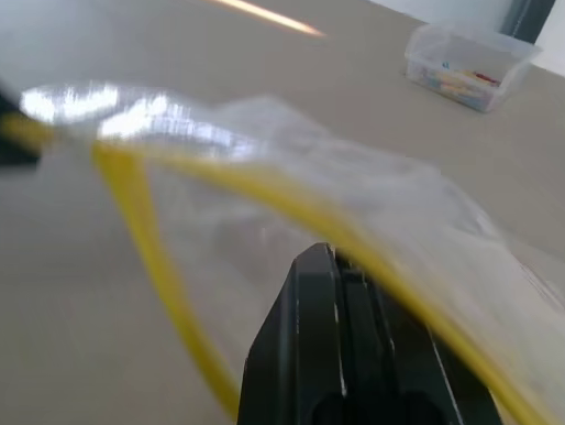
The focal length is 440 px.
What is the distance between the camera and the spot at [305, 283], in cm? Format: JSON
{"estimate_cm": 7.2}
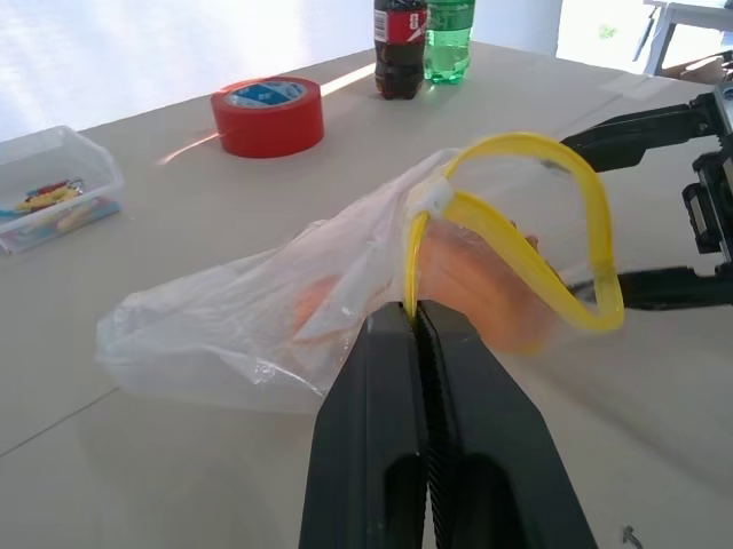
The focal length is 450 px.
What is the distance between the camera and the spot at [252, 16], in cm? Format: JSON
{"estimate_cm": 77.0}
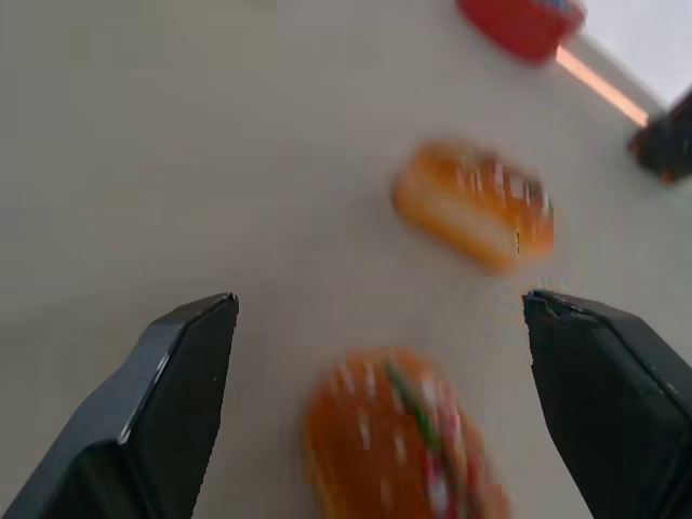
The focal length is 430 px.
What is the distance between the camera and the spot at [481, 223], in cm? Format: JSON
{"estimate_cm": 18.8}
